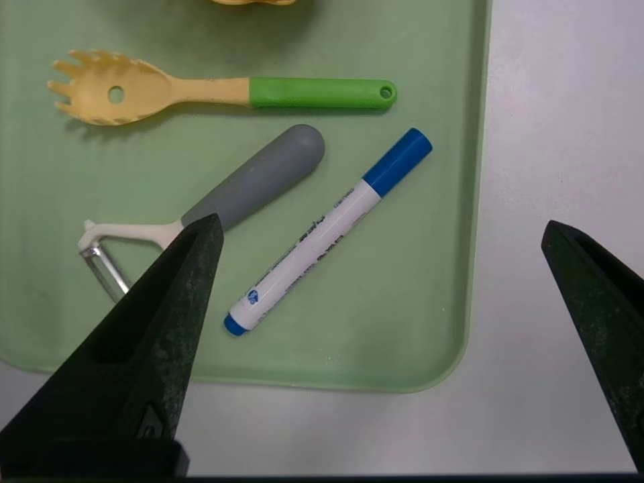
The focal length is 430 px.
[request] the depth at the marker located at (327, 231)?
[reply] About 23 centimetres from the camera.
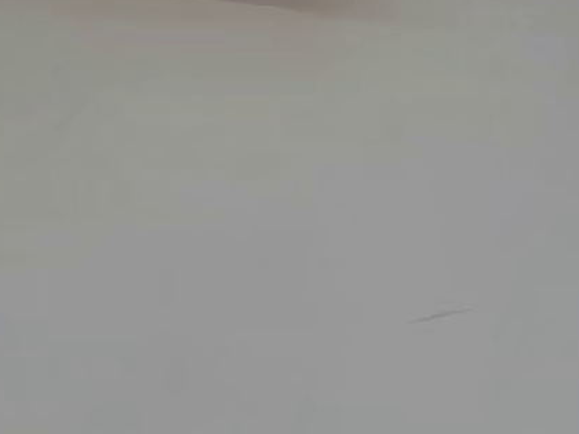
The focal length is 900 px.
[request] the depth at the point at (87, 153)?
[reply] About 32 centimetres from the camera.
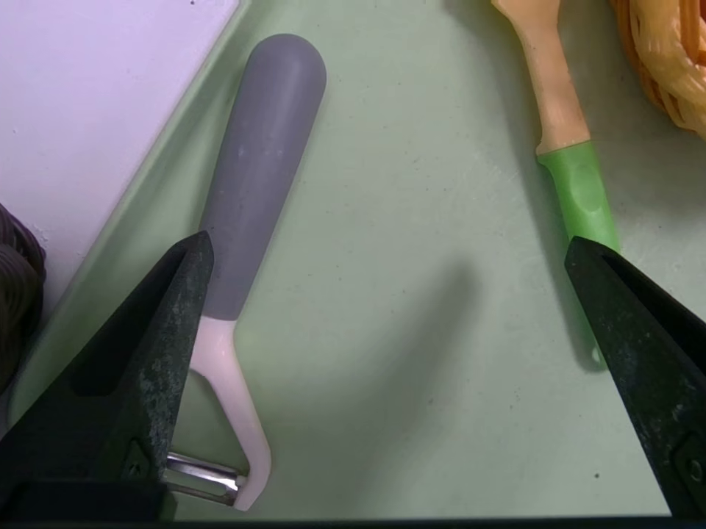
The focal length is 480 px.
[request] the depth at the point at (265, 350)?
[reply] About 16 centimetres from the camera.
